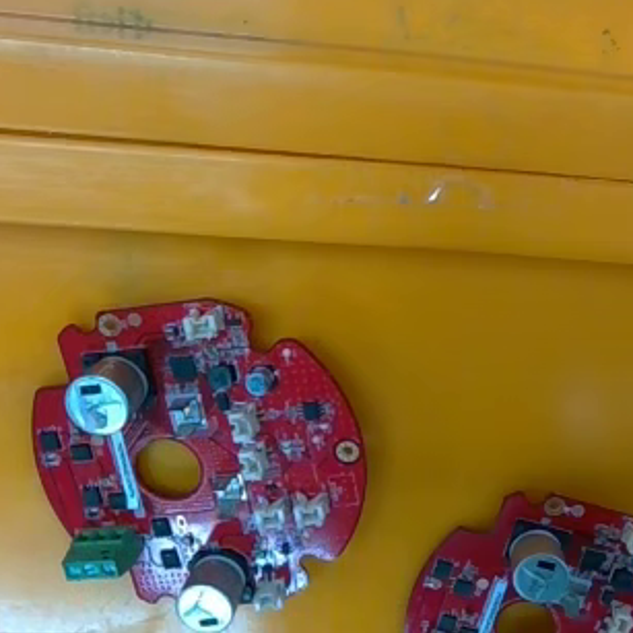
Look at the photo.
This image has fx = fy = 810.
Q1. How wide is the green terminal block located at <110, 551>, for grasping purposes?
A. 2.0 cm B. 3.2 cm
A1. A.

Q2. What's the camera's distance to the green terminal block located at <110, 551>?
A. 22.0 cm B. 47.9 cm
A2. A.

